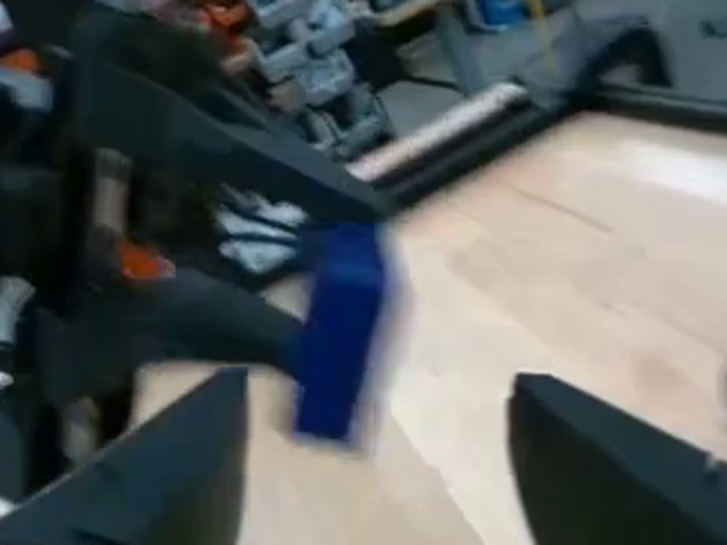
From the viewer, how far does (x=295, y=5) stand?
84.77 inches

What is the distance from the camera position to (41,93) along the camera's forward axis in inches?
7.08

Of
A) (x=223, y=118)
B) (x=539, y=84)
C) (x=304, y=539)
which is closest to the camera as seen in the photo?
(x=223, y=118)

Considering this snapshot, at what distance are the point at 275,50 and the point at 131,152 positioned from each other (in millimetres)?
2098

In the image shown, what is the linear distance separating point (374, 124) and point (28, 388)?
2190mm

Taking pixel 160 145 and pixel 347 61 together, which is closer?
pixel 160 145

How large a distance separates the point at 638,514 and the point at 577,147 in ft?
1.865

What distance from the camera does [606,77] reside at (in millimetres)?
660

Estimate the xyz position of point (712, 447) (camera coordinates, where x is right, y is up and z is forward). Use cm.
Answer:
(14.0, -7.1, 30.7)

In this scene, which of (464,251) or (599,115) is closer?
(464,251)

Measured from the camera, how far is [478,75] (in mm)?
2767

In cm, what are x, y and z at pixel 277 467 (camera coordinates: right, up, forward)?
(-4.8, -10.9, 40.9)

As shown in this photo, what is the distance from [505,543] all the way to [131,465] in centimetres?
26.3

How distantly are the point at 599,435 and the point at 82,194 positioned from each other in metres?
0.150

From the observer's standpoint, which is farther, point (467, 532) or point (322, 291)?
point (467, 532)

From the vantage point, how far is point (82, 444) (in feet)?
0.687

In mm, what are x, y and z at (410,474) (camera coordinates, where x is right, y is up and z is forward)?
(23, -99, 363)

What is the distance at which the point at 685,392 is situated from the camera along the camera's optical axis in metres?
0.339

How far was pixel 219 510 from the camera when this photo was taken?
3.36 inches

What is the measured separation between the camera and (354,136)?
89.40 inches

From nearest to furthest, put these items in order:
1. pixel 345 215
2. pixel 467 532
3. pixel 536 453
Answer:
1. pixel 536 453
2. pixel 345 215
3. pixel 467 532

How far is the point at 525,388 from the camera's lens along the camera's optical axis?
0.104 meters

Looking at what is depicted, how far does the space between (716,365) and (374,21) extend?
2.040 metres
